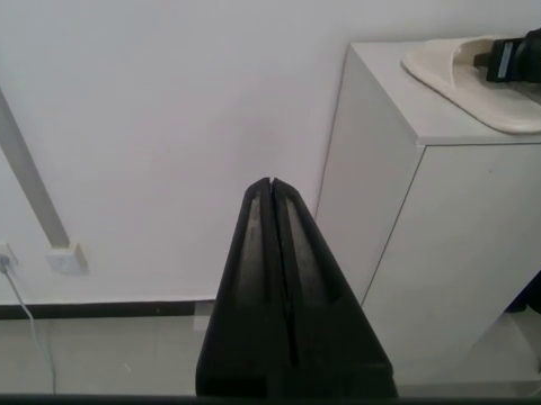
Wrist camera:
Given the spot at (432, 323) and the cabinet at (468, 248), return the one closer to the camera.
The cabinet at (468, 248).
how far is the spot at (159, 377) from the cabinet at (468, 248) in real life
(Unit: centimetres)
About 63.9 centimetres.
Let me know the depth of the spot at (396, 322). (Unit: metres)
About 0.507 metres.
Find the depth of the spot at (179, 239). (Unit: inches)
About 26.3 inches.
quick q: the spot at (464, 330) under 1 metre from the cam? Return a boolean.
True
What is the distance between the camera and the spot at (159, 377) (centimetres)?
About 73.5 centimetres.
